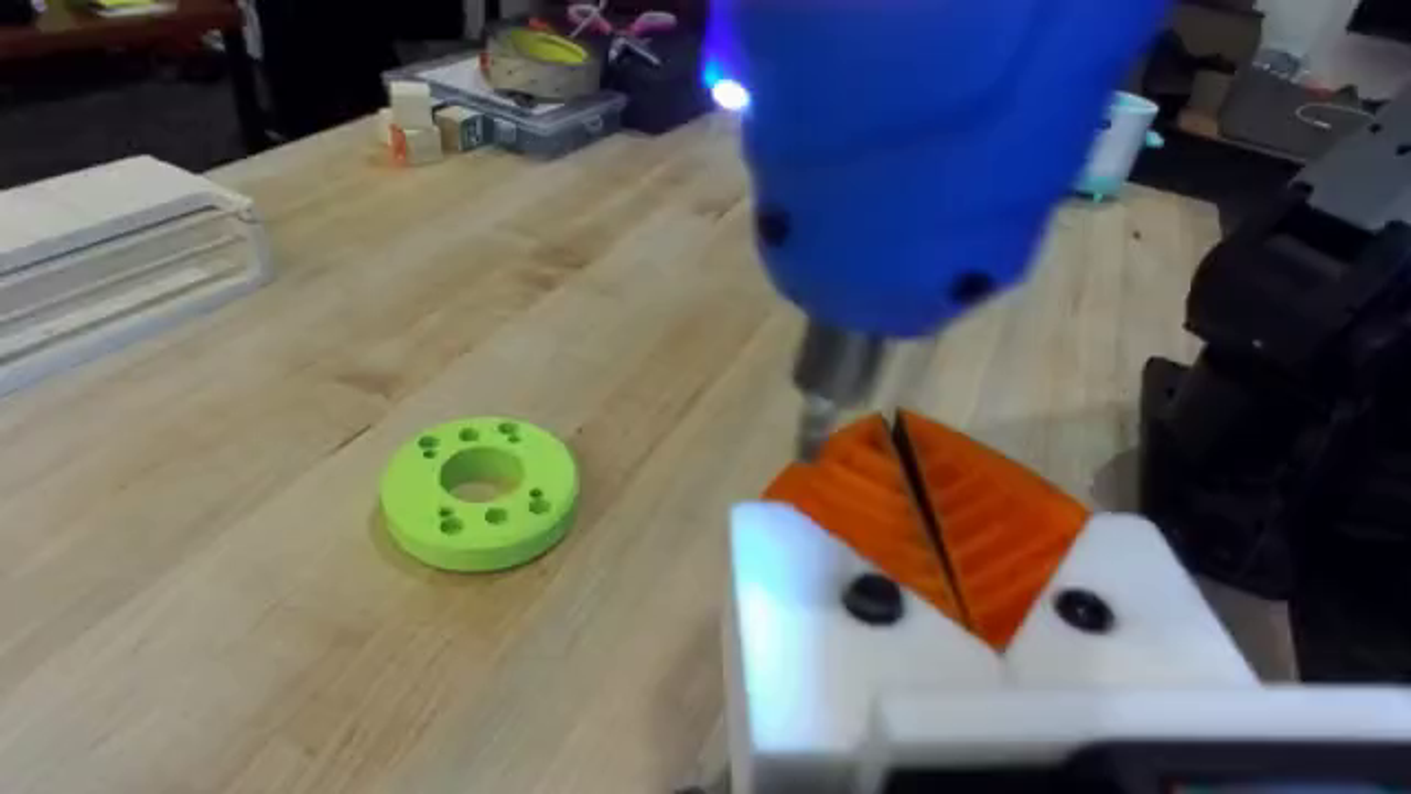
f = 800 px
Input: Give your best guess for how wide the lime-green disc is. (in m) Number only.
Output: 0.085
Input: depth of the lime-green disc
(in m) Number only.
Output: 0.390
